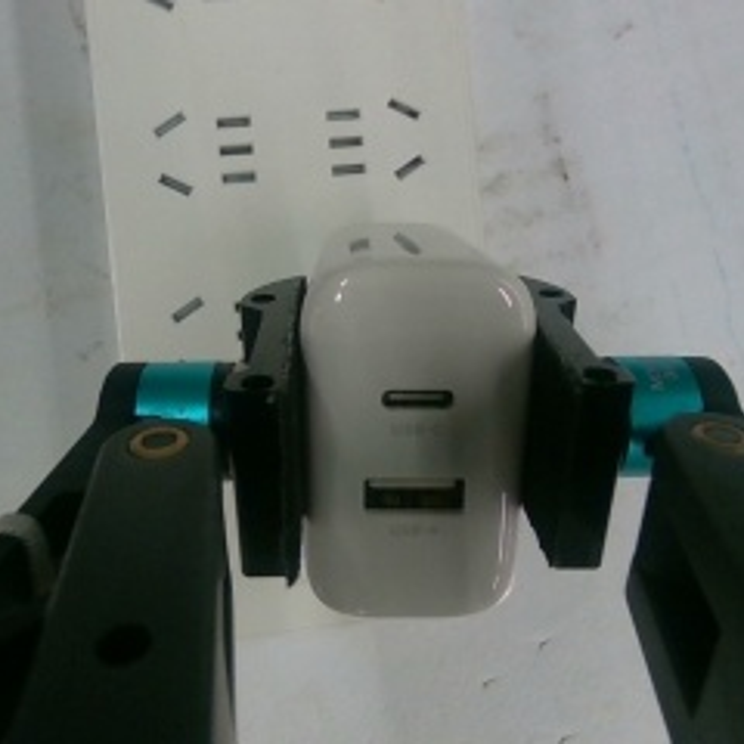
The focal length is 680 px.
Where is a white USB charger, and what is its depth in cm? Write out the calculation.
Location: (404, 432)
Opposite edges: (311, 421), (522, 421)
Span in pixels = 522 - 311 = 211 px
True span ≈ 3.1 cm
Distance from the camera = focal length × true span / span in pixels = 680 × 3.1 / 211 = 10.0 cm
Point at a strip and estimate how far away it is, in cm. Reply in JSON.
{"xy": [280, 141], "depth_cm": 15.5}
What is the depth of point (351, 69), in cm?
15.6
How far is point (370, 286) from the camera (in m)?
0.092
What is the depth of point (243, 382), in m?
0.085
